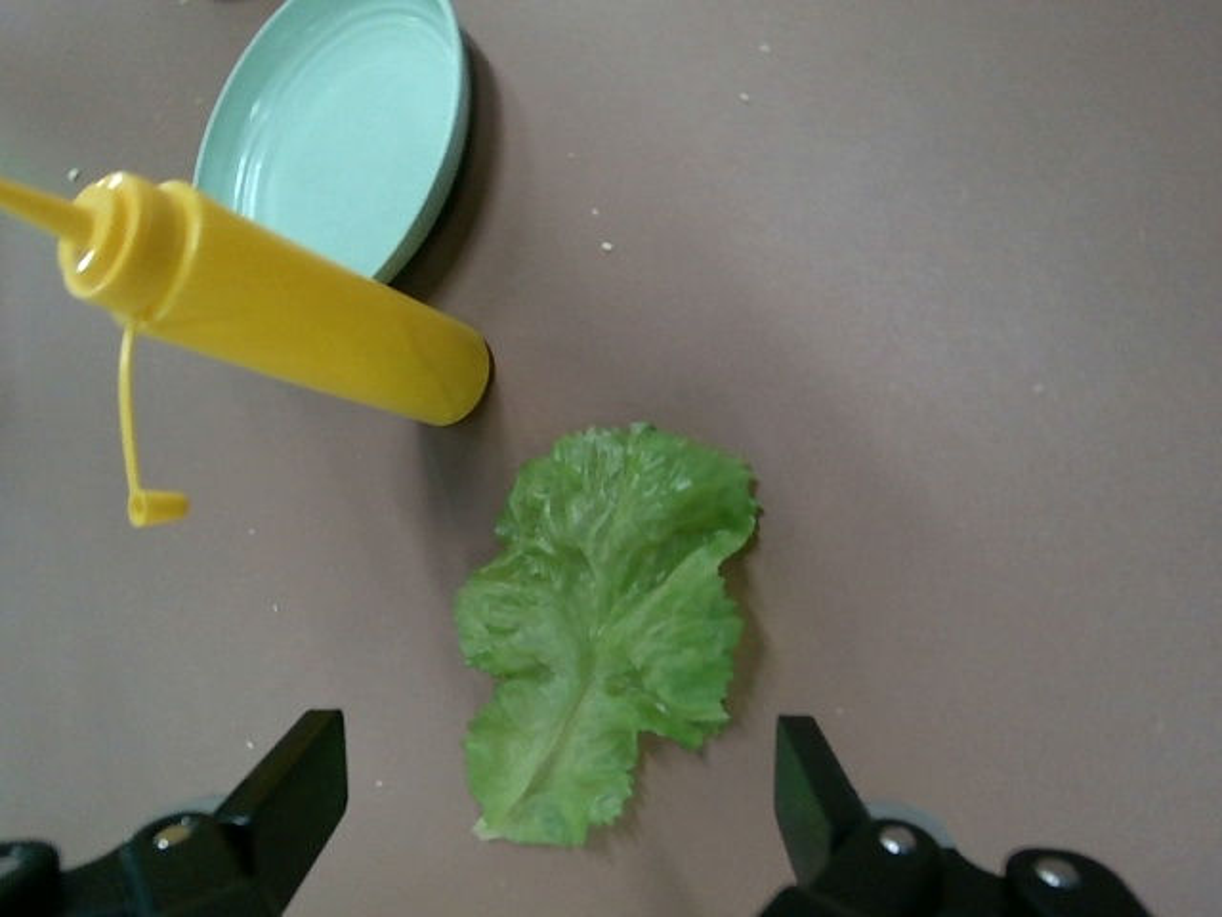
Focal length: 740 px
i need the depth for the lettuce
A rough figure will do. The camera sees the lettuce at a depth of 26 cm.
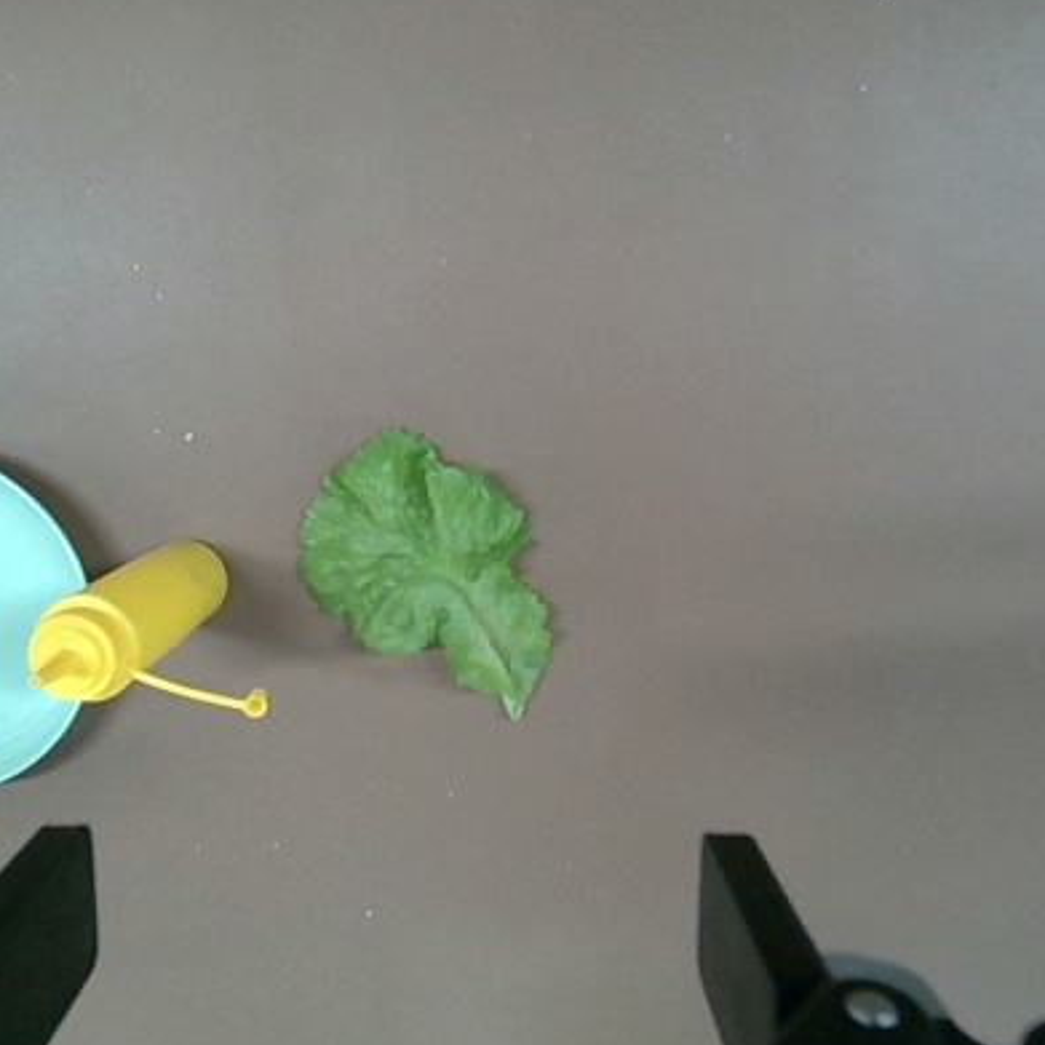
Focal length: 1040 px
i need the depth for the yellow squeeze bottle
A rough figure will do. The camera sees the yellow squeeze bottle at a depth of 43 cm.
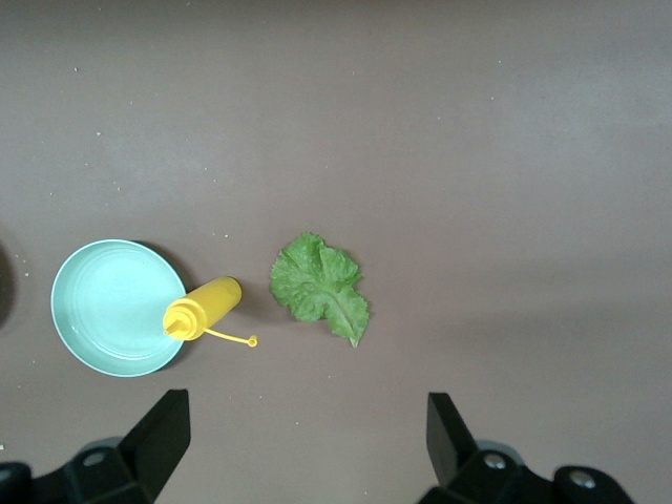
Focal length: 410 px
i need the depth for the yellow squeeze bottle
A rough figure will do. The camera sees the yellow squeeze bottle at a depth of 43 cm.
